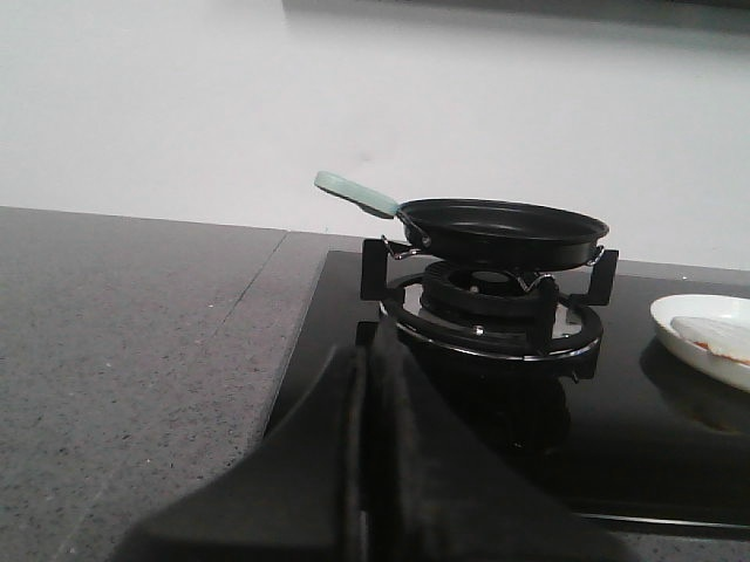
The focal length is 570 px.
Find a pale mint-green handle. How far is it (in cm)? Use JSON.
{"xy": [376, 204], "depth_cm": 37.3}
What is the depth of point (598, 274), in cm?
48.6
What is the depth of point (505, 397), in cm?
35.5
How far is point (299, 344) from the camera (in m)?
0.41
